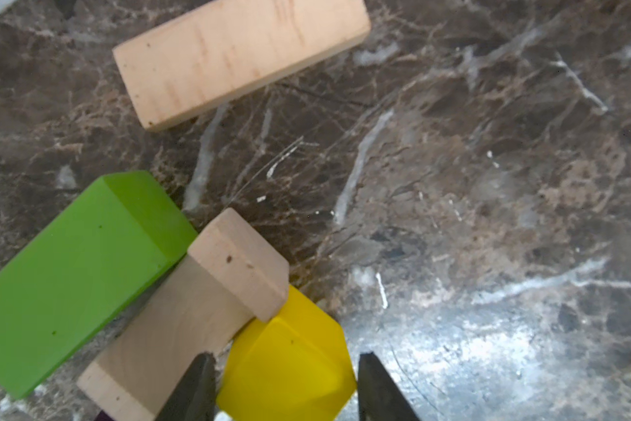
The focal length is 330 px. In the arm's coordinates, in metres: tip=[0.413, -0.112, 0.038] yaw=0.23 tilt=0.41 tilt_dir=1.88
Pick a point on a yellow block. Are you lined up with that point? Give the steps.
Yellow block: pixel (287, 386)
Where the gripper would land: (285, 370)
Error right in the image ≈ 0.001 m
Error up in the image ≈ -0.001 m
Image right, in the arm's axes = (cos(yaw), sin(yaw)) = (cos(0.23), sin(0.23)) = (0.974, 0.228)
Image up, in the arm's axes = (-sin(yaw), cos(yaw)) = (-0.228, 0.974)
Move = error right × image right + error up × image up = 0.001 × (0.974, 0.228) + (-0.001) × (-0.228, 0.974) = (0.001, -0.001) m
Goal = tip + move = (0.413, -0.112) + (0.001, -0.001) = (0.414, -0.113) m
Distance to move = √(0.001² + (-0.001)²) = 0.001 m
Lined up (within 0.02 m)? 0.001 < 0.02, so yes
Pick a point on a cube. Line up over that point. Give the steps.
Cube: pixel (120, 237)
Where the gripper would land: (285, 370)
Error right in the image ≈ -0.044 m
Error up in the image ≈ 0.037 m
Image right, in the arm's axes = (cos(yaw), sin(yaw)) = (cos(0.23), sin(0.23)) = (0.974, 0.228)
Image up, in the arm's axes = (-sin(yaw), cos(yaw)) = (-0.228, 0.974)
Move = error right × image right + error up × image up = -0.044 × (0.974, 0.228) + 0.037 × (-0.228, 0.974) = (-0.051, 0.026) m
Goal = tip + move = (0.413, -0.112) + (-0.051, 0.026) = (0.362, -0.086) m
Distance to move = √((-0.051)² + 0.026²) = 0.057 m
Already lined up (within 0.02 m)? 0.057 ≥ 0.02, so no
